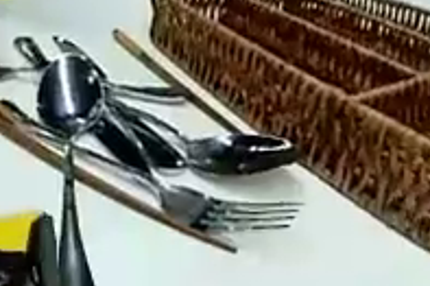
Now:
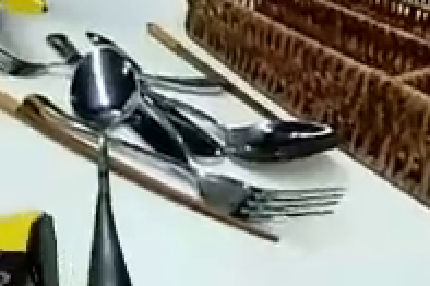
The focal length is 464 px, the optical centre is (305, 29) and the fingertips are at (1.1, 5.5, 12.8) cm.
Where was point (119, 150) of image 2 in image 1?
[84, 159]
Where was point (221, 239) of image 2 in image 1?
[182, 249]
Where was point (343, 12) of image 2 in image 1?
[306, 26]
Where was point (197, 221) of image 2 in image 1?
[159, 231]
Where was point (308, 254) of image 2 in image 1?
[266, 265]
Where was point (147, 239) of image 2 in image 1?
[111, 247]
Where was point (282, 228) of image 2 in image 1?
[240, 240]
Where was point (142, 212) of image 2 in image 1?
[106, 221]
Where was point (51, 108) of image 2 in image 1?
[18, 114]
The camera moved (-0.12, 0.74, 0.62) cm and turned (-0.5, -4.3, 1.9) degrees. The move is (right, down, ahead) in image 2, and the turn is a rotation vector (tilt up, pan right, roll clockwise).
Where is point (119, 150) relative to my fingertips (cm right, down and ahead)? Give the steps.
In image 1: (84, 159)
Lens distortion: too large to triangulate
Depth ≈ 22.9 cm
Right of the camera ≈ -10.0 cm
Down from the camera ≈ 6.5 cm
Offset = (right, down, depth) − fingertips = (-10.0, 6.5, 22.9) − (1.1, 5.5, 12.8) = (-11.1, 1.0, 10.1) cm
Between the fingers? no
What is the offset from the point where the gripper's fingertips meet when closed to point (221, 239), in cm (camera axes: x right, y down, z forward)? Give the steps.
In image 1: (182, 249)
Lens distortion: too large to triangulate
Depth ≈ 18.2 cm
Right of the camera ≈ -3.6 cm
Down from the camera ≈ 9.0 cm
Offset = (right, down, depth) − fingertips = (-3.6, 9.0, 18.2) − (1.1, 5.5, 12.8) = (-4.7, 3.5, 5.4) cm
Between the fingers? no
